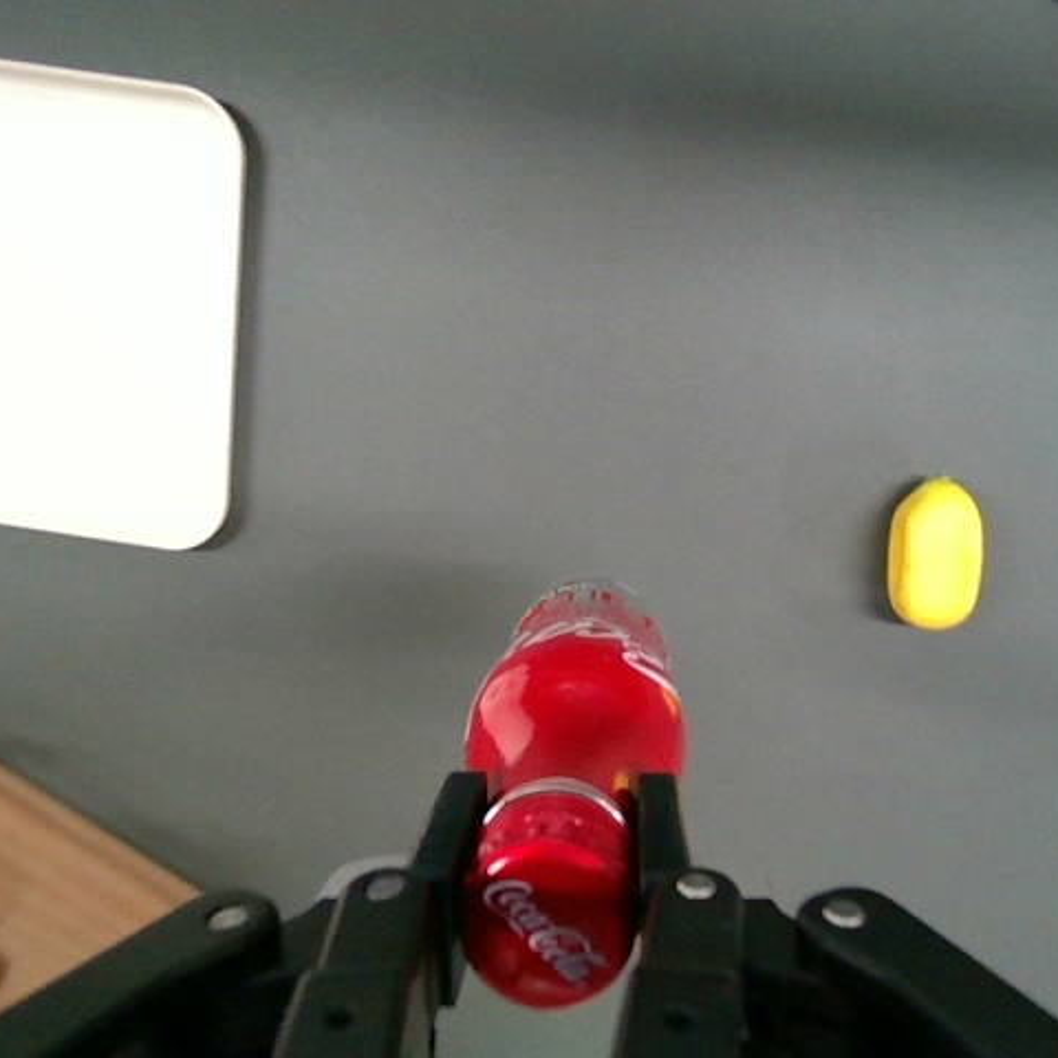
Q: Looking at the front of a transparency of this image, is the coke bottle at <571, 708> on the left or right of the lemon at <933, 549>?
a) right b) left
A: b) left
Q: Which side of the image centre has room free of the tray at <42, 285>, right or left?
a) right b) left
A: a) right
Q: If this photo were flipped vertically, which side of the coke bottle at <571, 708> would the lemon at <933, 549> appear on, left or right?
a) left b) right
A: b) right
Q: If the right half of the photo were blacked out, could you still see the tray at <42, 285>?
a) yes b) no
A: a) yes
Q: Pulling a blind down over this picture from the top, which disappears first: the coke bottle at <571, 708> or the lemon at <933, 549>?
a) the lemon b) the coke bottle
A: a) the lemon
